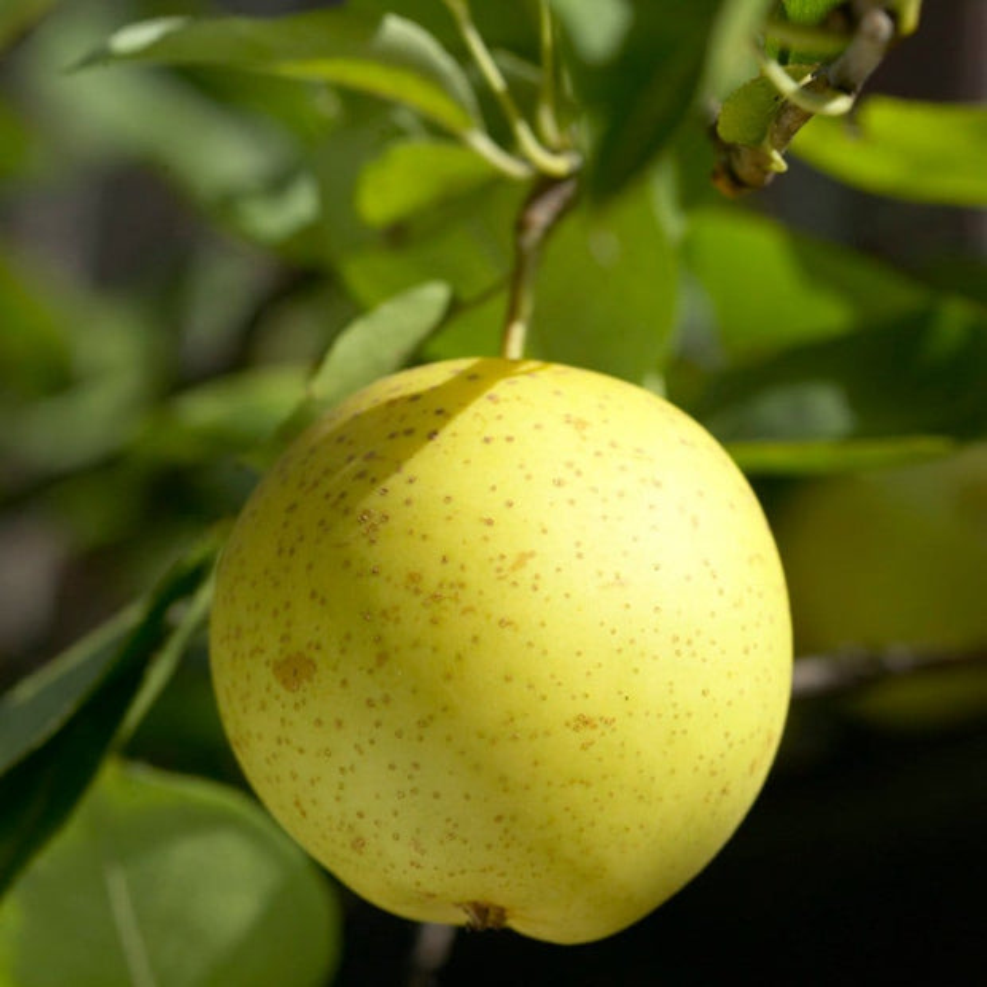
A gripper closing on the ripe fruit on branch @ x=503, y=647 needs an opening of about 7 centimeters.
The physical length of the fruit stem @ x=530, y=255 comes to roughly 3 centimeters.
Looking through the camera, the ripe fruit on branch @ x=503, y=647 is about 25 centimeters away.
The large green leaf @ x=312, y=56 and the ripe fruit on branch @ x=503, y=647 sit about 9 centimeters from each other.
